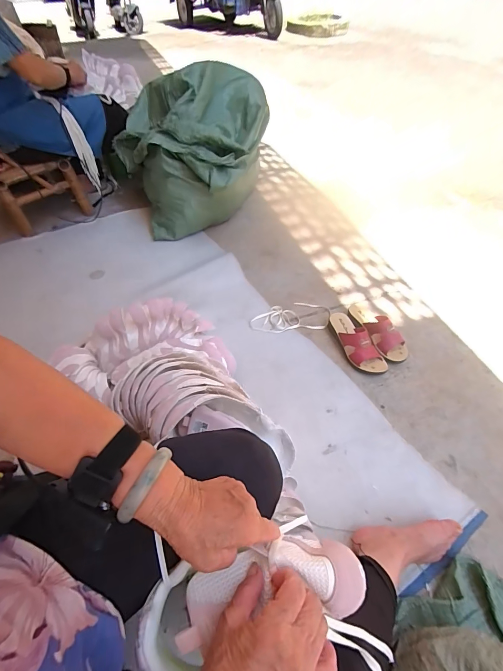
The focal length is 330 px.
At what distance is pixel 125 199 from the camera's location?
1.465 meters

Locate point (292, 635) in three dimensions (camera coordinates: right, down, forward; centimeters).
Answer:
(3.2, 23.3, 25.1)

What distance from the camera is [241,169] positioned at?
1094mm

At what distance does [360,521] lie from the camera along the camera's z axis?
0.664 meters

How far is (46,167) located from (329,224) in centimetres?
109.3

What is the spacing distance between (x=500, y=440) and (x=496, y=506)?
0.538 feet

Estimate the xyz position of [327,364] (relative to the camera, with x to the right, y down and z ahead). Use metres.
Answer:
(0.208, 0.078, 0.887)

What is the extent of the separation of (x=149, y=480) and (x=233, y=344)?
0.675 metres

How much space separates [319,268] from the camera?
1.167 metres

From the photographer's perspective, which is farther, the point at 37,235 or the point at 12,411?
the point at 37,235

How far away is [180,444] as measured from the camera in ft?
1.328

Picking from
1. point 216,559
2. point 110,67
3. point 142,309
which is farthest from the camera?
point 110,67

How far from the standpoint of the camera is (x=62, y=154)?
3.701 feet

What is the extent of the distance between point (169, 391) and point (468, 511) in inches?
25.84

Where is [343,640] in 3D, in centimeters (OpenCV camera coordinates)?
(9.4, 31.1, 33.0)

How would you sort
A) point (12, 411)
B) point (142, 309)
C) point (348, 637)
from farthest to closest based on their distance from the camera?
point (142, 309) → point (348, 637) → point (12, 411)

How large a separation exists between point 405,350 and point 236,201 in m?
0.810

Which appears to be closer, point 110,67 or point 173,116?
point 173,116

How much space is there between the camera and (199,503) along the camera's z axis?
0.920ft

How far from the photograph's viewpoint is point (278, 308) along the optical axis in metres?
1.038

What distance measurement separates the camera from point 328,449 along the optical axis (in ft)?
2.492

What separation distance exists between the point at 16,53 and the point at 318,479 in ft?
4.419

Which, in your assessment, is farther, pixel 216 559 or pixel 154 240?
pixel 154 240
